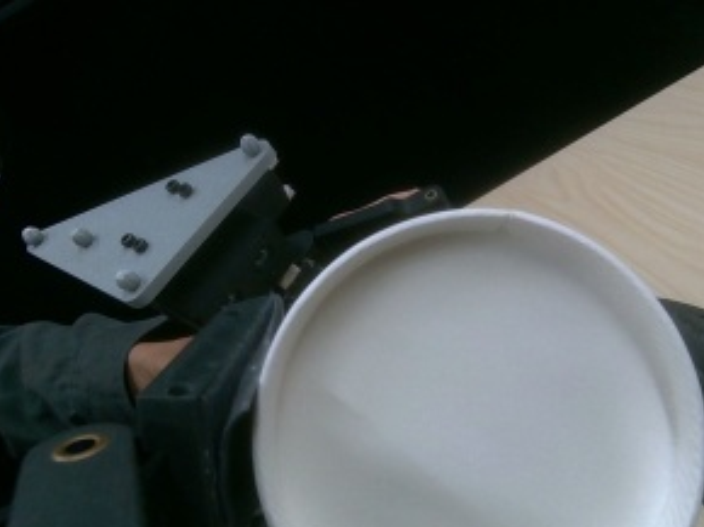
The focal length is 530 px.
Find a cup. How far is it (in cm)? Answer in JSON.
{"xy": [469, 401], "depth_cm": 7.2}
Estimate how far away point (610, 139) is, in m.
0.470
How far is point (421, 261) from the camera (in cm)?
7.3
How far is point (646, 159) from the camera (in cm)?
42.2
